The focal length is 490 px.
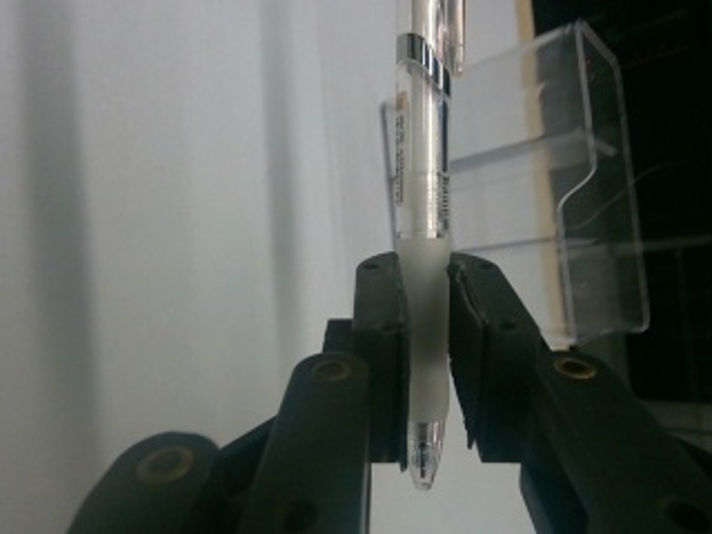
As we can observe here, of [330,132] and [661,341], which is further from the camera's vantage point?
[661,341]

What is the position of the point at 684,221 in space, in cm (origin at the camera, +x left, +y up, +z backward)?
(-129.3, 18.0, -183.2)

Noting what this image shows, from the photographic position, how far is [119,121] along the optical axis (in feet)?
0.497

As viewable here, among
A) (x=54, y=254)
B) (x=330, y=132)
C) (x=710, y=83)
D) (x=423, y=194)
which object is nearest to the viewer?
(x=423, y=194)

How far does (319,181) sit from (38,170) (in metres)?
0.105

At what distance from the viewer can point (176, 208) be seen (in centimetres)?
16.2

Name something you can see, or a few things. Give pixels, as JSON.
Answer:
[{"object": "clear plastic pen", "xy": [426, 201]}, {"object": "clear box", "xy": [564, 201]}]

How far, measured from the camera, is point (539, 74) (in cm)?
19.0

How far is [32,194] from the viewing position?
13.2 cm

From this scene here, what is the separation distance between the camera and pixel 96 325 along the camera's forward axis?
0.140 metres

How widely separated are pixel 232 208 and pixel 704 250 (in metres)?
2.060

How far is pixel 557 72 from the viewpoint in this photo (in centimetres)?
18.5

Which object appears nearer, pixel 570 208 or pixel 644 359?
pixel 570 208

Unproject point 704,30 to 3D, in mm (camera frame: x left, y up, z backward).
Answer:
(-1351, 920, -1795)

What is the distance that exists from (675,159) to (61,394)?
2252 mm

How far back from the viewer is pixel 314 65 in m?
0.218

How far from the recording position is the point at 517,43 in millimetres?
398

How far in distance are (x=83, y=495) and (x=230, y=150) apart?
0.117 metres
